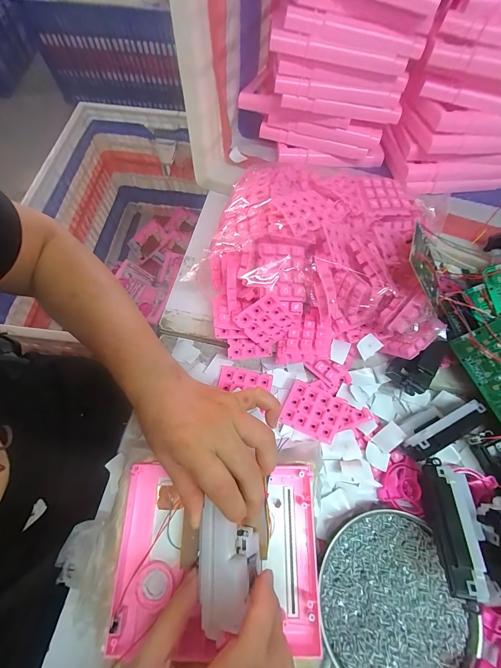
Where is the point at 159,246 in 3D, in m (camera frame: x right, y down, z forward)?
(-0.384, -0.365, 1.214)

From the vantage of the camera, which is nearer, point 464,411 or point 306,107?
point 464,411

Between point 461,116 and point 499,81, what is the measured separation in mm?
47

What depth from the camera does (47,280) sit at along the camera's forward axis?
0.922ft

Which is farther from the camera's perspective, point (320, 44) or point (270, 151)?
point (270, 151)

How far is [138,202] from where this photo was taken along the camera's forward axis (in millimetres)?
1275

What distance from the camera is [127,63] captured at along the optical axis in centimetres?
142.1

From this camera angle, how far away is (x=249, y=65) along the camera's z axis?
0.455m

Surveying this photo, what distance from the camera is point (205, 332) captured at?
0.343 m

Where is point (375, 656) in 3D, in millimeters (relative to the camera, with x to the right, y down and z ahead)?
(102, 264, 229)

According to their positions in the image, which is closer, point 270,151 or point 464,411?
point 464,411

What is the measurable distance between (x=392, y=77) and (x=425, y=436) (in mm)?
428

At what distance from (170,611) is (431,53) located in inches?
23.85

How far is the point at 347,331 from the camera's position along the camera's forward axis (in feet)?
1.122

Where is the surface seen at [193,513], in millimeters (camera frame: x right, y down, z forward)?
(-45, 143, 224)

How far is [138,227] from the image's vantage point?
121.5 centimetres

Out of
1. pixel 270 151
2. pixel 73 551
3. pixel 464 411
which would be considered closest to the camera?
pixel 73 551

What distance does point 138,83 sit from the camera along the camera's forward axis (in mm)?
1474

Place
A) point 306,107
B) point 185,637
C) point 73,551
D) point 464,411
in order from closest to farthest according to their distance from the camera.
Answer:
point 185,637 → point 73,551 → point 464,411 → point 306,107

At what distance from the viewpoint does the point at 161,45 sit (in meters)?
1.339

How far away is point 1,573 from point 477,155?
744 millimetres

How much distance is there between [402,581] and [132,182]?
142.8cm

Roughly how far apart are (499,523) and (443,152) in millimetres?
431
